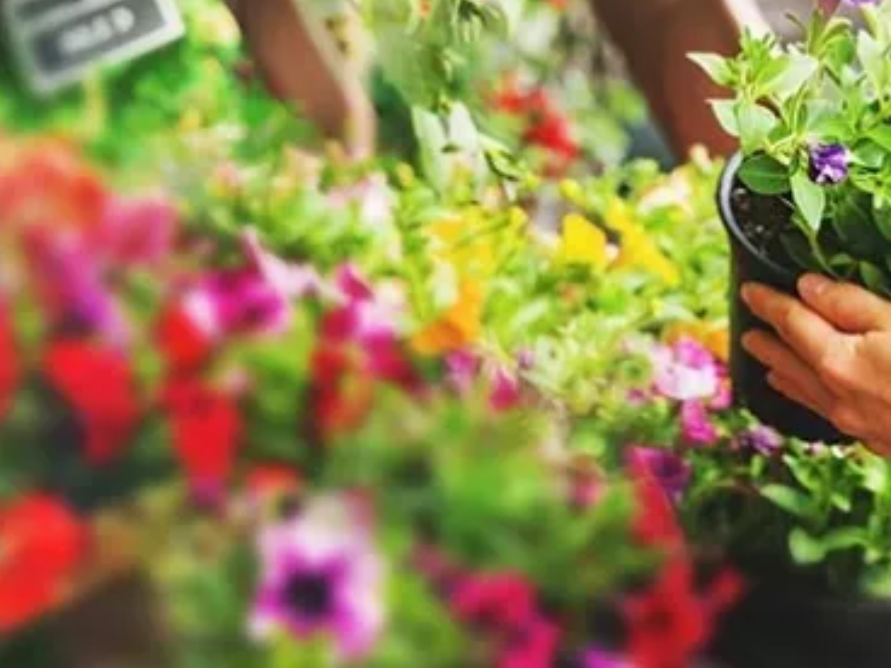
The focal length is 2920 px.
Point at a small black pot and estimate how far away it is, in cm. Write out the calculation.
Location: (746, 320)
Edge pixels: (727, 163), (792, 436)
Size in the image = √((792 − 727)² + (436 − 163)²) = 281 px
Real size ≈ 12.6 cm
Distance = focal length × real size / size in the image = 2920 × 12.6 / 281 = 130.9 cm
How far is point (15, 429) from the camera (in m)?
0.900
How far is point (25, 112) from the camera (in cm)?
99.2
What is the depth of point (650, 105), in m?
1.664
